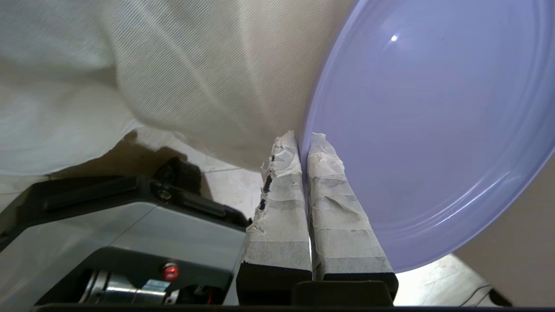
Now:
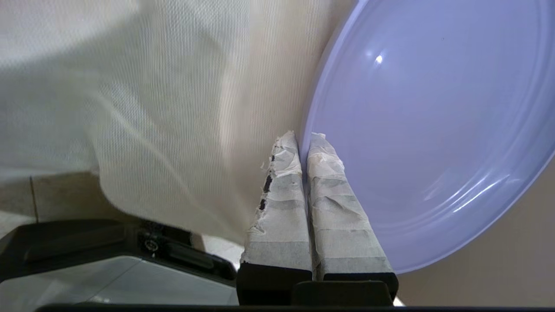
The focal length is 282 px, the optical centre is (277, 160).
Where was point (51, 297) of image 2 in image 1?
[74, 241]
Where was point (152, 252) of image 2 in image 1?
[166, 200]
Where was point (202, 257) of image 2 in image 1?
[214, 206]
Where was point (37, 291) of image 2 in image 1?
[61, 236]
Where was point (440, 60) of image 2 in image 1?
out of view
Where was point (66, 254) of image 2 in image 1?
[83, 202]
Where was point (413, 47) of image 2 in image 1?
out of view
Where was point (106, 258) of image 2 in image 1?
[122, 204]
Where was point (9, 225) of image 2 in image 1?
[23, 184]
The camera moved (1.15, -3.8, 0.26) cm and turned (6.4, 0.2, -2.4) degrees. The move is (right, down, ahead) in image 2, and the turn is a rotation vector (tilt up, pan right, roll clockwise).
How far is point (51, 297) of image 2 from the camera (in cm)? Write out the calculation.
In image 1: (74, 241)
Lens distortion: small
Without the rotation = (74, 241) rotated by (-6.4, -0.2, 2.4) degrees = (61, 268)
Parallax in y = 268 - 297 = -29 px
Pixels from centre = 268 - 160 = 108 px
Depth = (focal length * move down - pixels from centre * move ahead) / parallax = (282 * (-3.8) - 108 * 0.26) / (-29) = (-1071.6 - 28.08) / (-29) = -1099.68 / (-29) = 37.9 cm
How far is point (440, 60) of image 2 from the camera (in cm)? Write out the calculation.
In image 1: out of view, so can't triangulate
Depth ≈ 15.9 cm
